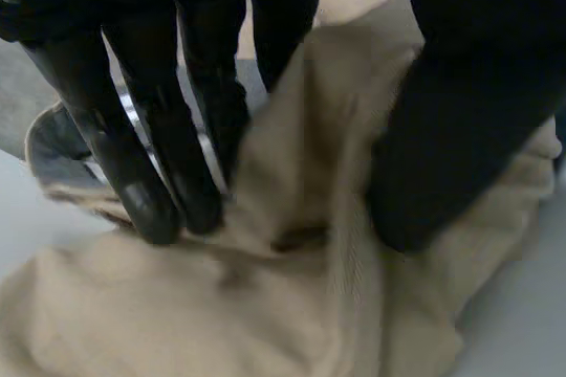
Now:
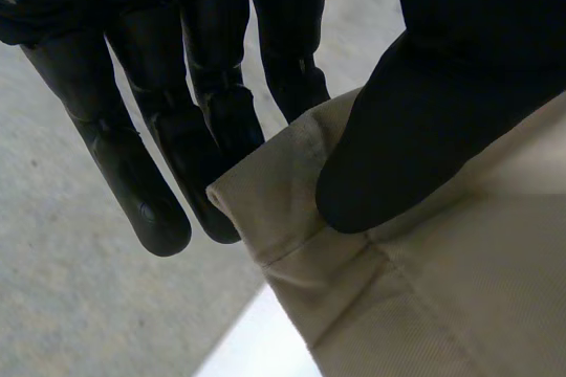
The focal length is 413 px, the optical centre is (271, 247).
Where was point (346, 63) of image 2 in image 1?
out of view
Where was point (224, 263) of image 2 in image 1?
out of view
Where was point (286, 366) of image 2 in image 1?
out of view
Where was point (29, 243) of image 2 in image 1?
out of view
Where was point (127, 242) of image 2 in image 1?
out of view
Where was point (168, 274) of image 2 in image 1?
out of view
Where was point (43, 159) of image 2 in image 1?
out of view
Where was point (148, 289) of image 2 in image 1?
out of view
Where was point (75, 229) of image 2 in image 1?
out of view
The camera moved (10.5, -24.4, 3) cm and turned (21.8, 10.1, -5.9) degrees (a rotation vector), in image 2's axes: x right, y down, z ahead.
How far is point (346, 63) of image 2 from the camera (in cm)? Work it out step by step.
Same point in image 1: out of view, so can't triangulate
Estimated depth: about 62.3 cm
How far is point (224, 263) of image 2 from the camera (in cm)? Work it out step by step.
Same point in image 1: out of view, so can't triangulate
Estimated depth: about 56.2 cm
